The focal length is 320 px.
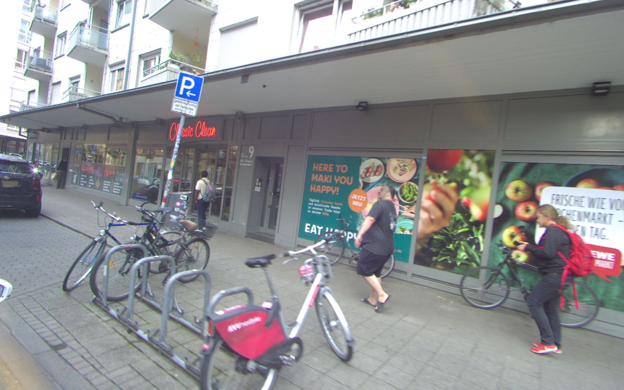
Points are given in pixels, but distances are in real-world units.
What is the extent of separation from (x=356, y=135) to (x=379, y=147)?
0.65 metres

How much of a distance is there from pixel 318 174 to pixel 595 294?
17.3 ft

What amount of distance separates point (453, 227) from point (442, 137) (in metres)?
1.60

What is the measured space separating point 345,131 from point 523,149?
3.44 meters

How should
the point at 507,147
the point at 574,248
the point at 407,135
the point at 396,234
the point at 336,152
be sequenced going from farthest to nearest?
1. the point at 336,152
2. the point at 407,135
3. the point at 507,147
4. the point at 396,234
5. the point at 574,248

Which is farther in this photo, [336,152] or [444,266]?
[336,152]

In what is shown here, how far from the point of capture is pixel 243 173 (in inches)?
360

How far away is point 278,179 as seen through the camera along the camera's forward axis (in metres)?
9.68

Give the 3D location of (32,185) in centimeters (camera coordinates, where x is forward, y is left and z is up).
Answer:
(826, 723, 45)

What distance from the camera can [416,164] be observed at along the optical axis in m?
6.20

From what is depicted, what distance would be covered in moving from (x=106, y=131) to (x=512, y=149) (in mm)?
16453

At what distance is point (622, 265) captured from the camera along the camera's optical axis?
4.41 meters

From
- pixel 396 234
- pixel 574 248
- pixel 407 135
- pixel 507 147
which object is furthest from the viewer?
pixel 407 135

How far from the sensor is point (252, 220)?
9050mm

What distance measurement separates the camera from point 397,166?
252 inches

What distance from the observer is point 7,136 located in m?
31.5

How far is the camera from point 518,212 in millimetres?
5166

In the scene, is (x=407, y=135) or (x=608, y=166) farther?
(x=407, y=135)

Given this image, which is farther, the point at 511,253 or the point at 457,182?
the point at 457,182

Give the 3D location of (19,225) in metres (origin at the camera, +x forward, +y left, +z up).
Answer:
(7.50, 6.87, -0.49)

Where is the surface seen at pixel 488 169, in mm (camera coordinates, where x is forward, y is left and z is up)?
(5426, -2970, 564)

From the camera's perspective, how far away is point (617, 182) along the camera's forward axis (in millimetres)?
4477

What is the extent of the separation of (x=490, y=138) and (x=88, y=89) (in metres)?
18.2
